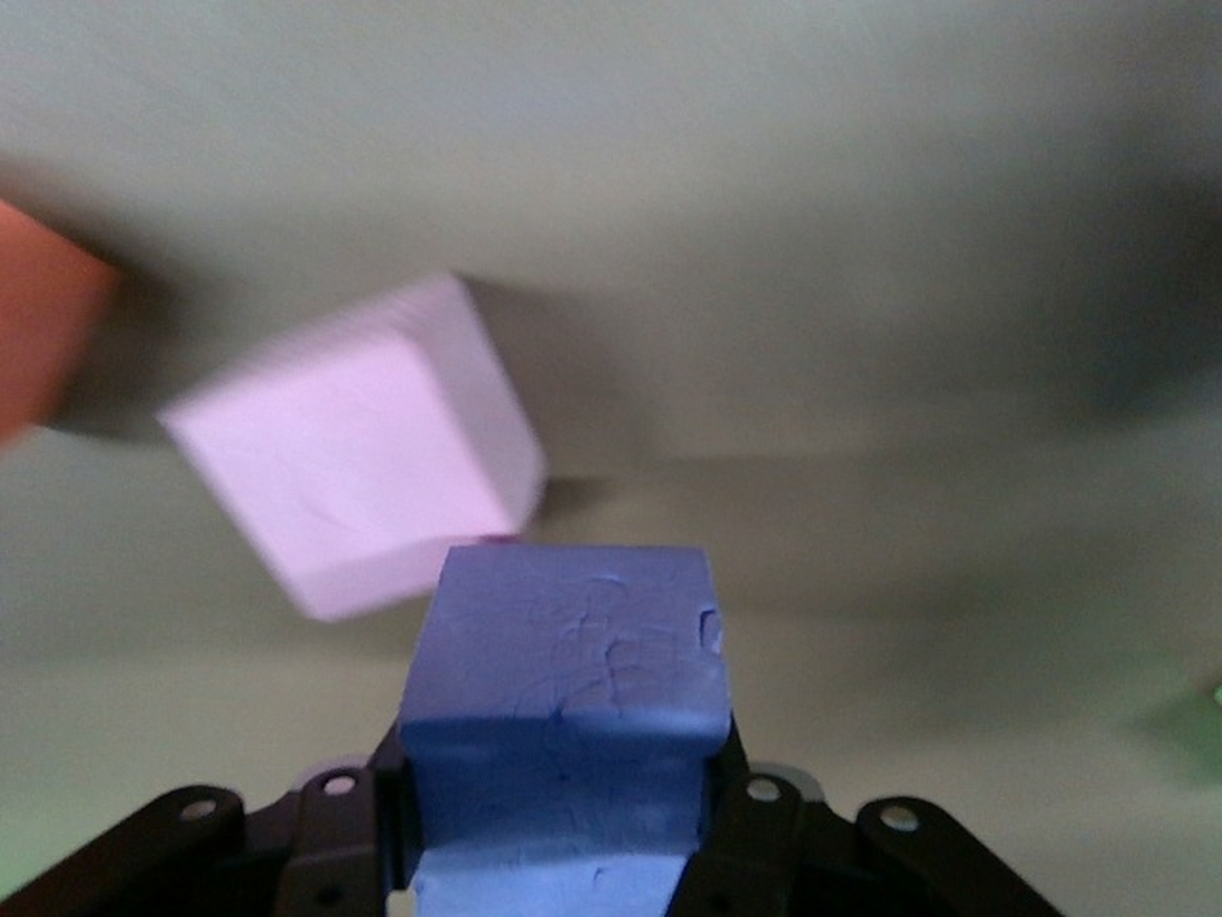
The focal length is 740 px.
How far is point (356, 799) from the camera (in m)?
0.111
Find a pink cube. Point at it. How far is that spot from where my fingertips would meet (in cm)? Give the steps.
Where the fingertips would meet: pixel (570, 746), depth ≈ 16.4 cm
Pink cube: pixel (367, 447), depth ≈ 16.7 cm
Ahead = object depth − fingertip depth = 16.7 − 16.4 = 0.3 cm
Right of the fingertips ≈ -4.6 cm
Down from the fingertips ≈ -6.6 cm
Total distance = √(ahead² + right² + down²) = √(0.3² + (-4.6)² + (-6.6)²) = 8.1 cm
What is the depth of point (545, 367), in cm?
22.3
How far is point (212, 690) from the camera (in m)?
0.277
